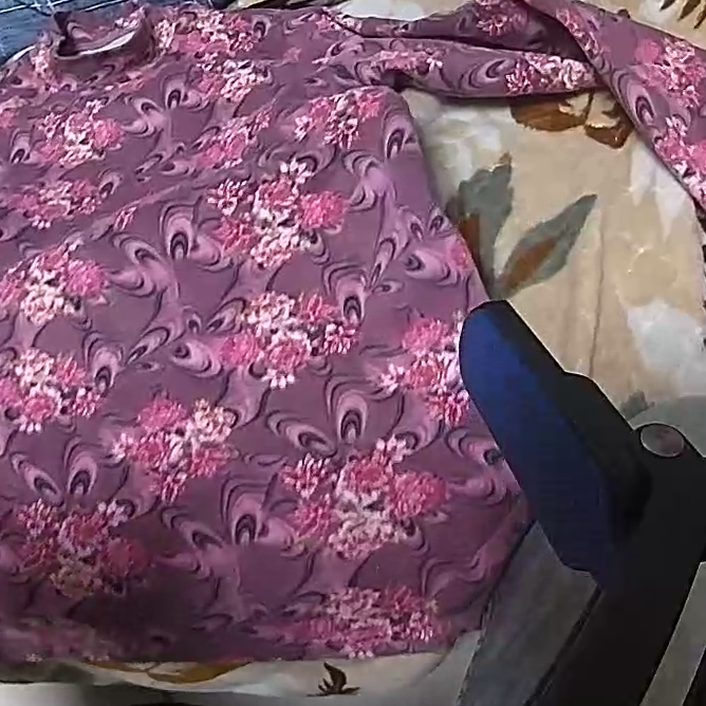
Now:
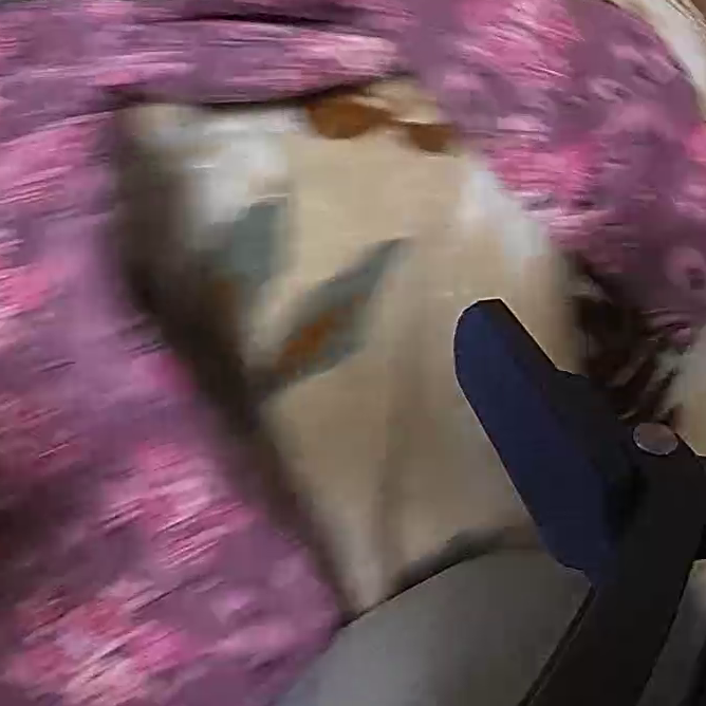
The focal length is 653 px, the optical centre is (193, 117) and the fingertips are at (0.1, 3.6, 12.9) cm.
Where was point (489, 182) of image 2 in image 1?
[651, 159]
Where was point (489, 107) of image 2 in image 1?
[652, 111]
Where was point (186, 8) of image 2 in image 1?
[427, 27]
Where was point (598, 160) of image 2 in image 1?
out of view
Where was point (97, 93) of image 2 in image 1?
[377, 73]
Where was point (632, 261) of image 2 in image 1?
out of view
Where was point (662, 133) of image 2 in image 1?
out of view
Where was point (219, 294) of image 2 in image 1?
[471, 225]
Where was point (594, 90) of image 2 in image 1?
out of view
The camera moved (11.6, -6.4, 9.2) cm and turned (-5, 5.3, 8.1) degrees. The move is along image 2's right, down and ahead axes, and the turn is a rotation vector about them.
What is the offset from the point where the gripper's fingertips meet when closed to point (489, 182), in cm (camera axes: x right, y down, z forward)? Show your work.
In image 1: (651, 159)
Lens distortion: large, but it mostly cancels out here
Corrected for the turn = (651, 159) rotated by (5, -5.3, -8.1) degrees = (565, 44)
Shift in y = 44 − 182 = -138 px
Pixels from centre = 44 − 117 = -73 px
Depth = (focal length × move down − pixels from centre × move ahead) ÷ shift = (653 × (-6.4) − (-73) × 9.2) ÷ (-138) = (-4179.2 − (-671.6)) ÷ (-138) = -3507.6 ÷ (-138) = 25.4 cm
Right of the camera ≈ 12.5 cm
Down from the camera ≈ 2.8 cm
From the fingertips = (right, down, depth) − fingertips = (12.5, 2.8, 25.4) − (0.1, 3.6, 12.9) = (12.4, -0.8, 12.5) cm
Would the fingertips close on that exact spot? no
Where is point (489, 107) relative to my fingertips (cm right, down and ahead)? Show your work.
In image 1: (652, 111)
Lens distortion: too large to triangulate
Estimated depth ≈ 24.4 cm
Right of the camera ≈ 11.9 cm
Down from the camera ≈ -0.4 cm
From the fingertips = (right, down, depth) − fingertips = (11.9, -0.4, 24.4) − (0.1, 3.6, 12.9) = (11.8, -4.0, 11.5) cm
Would the fingertips close on that exact spot? no
